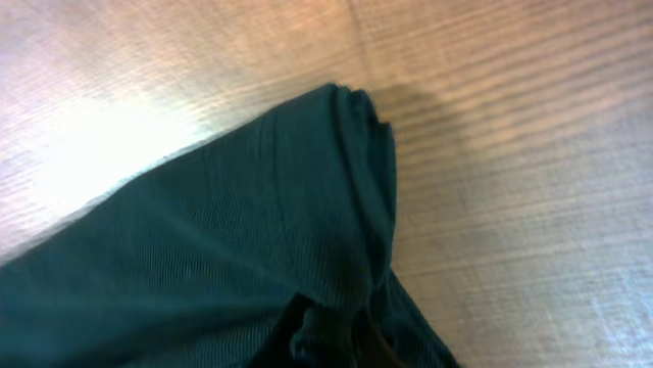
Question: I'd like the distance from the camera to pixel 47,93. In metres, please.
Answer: 0.14 m.

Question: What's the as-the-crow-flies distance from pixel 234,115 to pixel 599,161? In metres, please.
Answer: 0.11 m.

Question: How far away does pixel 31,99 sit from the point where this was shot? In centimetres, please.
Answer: 15 cm.

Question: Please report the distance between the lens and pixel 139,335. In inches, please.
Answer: 5 in.

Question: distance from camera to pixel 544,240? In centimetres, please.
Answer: 10 cm.

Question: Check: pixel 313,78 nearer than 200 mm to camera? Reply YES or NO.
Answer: YES.

